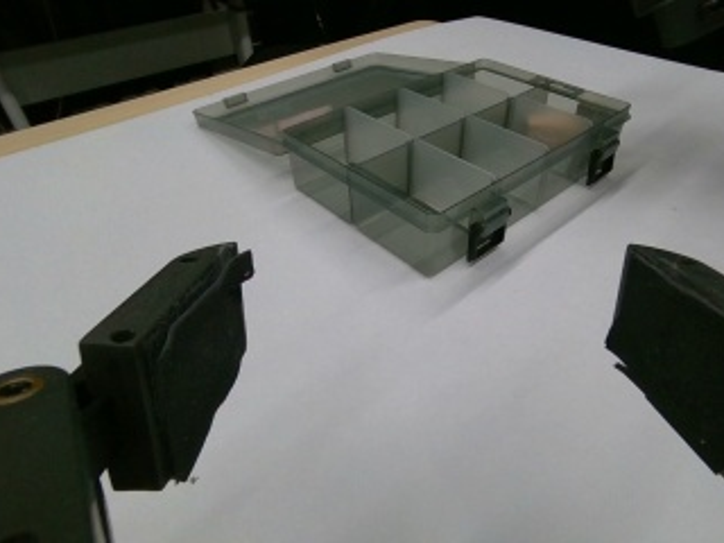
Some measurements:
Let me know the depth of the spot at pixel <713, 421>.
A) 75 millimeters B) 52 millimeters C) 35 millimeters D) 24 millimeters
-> A
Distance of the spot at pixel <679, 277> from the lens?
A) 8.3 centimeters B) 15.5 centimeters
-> A
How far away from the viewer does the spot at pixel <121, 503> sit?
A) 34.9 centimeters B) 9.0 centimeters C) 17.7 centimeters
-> C
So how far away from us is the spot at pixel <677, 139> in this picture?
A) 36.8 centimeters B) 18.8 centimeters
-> A
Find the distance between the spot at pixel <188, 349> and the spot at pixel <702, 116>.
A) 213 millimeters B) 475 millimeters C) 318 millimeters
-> B
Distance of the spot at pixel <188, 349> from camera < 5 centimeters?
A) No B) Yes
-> A
